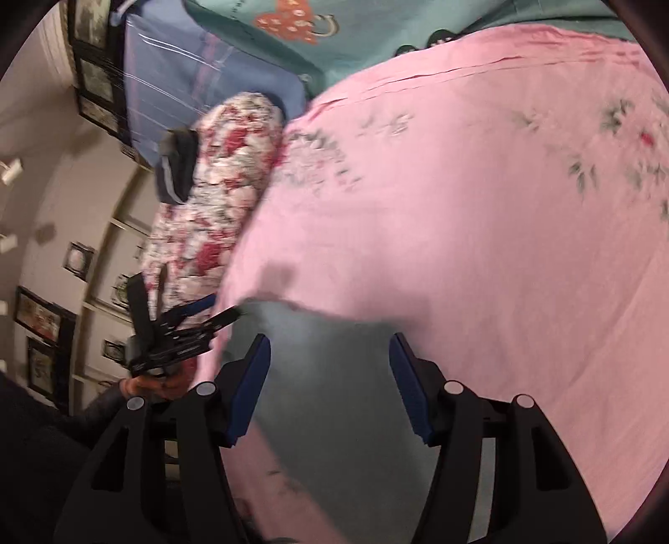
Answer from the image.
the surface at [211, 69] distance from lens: 47 cm
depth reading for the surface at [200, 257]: 51 cm
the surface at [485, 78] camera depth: 20 cm
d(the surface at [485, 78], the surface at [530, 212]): 20 cm
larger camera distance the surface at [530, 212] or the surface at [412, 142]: the surface at [412, 142]
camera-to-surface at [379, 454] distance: 16 cm
